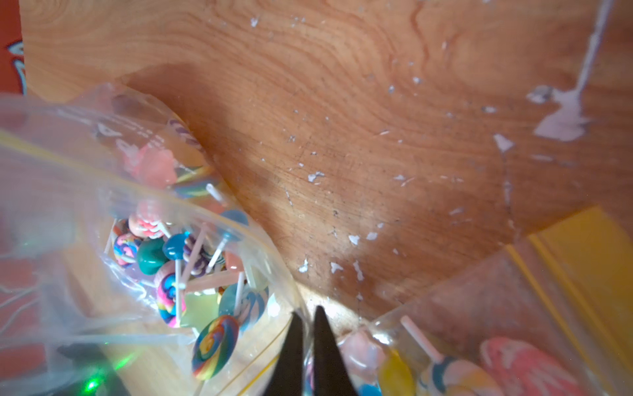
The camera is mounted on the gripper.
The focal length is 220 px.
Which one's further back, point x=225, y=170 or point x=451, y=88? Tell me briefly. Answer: Of point x=225, y=170 and point x=451, y=88, the camera is farther from point x=225, y=170.
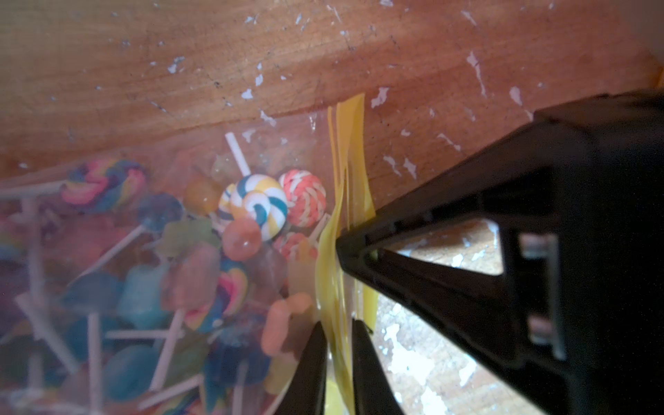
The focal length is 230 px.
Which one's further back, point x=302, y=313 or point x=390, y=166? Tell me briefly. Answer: Of point x=302, y=313 and point x=390, y=166, the camera is farther from point x=390, y=166.
